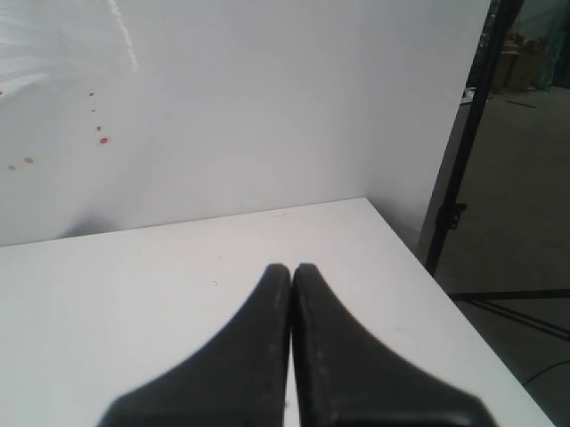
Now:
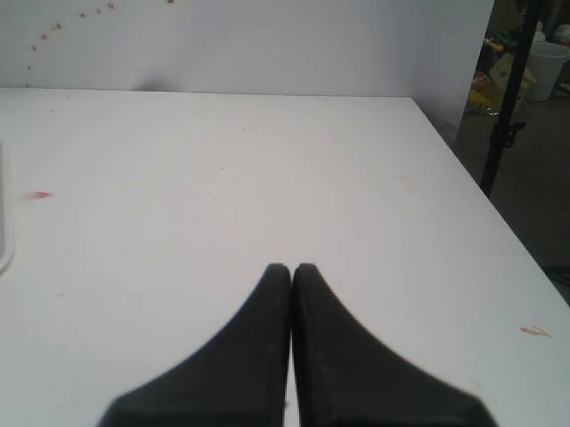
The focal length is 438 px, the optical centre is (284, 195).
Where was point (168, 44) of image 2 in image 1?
[103, 184]
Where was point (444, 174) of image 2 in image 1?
[437, 316]
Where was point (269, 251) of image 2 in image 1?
out of view
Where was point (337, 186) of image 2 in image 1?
hidden
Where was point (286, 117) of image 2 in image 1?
[253, 252]
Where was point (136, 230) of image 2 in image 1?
out of view
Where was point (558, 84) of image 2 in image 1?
hidden
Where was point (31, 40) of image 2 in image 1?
out of view
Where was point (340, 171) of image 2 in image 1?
hidden
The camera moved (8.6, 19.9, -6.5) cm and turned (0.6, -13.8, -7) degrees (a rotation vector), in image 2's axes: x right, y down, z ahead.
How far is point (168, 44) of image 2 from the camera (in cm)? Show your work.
Match in image 1: (103, 184)
Lens distortion: small
With the camera's turn undone = (103, 184) rotated by (-0.6, 13.8, 7) degrees = (219, 175)
Parallax in y = 175 - 44 = 131 px
Pixels from centre = 175 - 195 = -20 px
Depth = (focal length * move down - pixels from centre * move ahead) / parallax = (438 * 19.9 - (-20) * (-6.5)) / 131 = (8716.2 - 130) / 131 = 8586.2 / 131 = 65.5 cm
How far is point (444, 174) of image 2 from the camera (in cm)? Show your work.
Match in image 1: (437, 316)
Lens distortion: small
With the camera's turn undone = (437, 316) rotated by (-0.6, 13.8, 7) degrees = (550, 363)
Parallax in y = 363 - 174 = 189 px
Pixels from centre = 363 - 195 = 168 px
Depth = (focal length * move down - pixels from centre * move ahead) / parallax = (438 * 19.9 - 168 * (-6.5)) / 189 = (8716.2 - (-1092)) / 189 = 9808.2 / 189 = 51.9 cm
